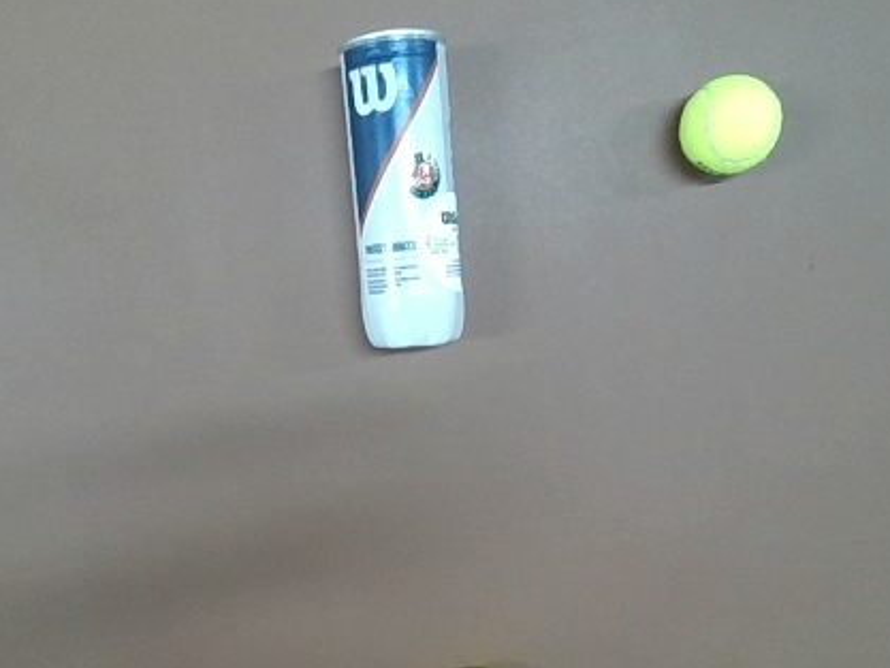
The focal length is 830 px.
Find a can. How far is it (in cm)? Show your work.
Location: (395, 73)
Edges: (390, 30), (417, 347)
Size in pixels = √((417 − 390)² + (347 − 30)²) = 318 px
Physical size ≈ 20.9 cm
Depth = focal length × physical size ÷ size in pixels = 830 × 20.9 ÷ 318 = 54.6 cm
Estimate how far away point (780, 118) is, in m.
0.561
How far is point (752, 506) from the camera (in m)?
0.663
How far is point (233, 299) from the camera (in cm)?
64.6
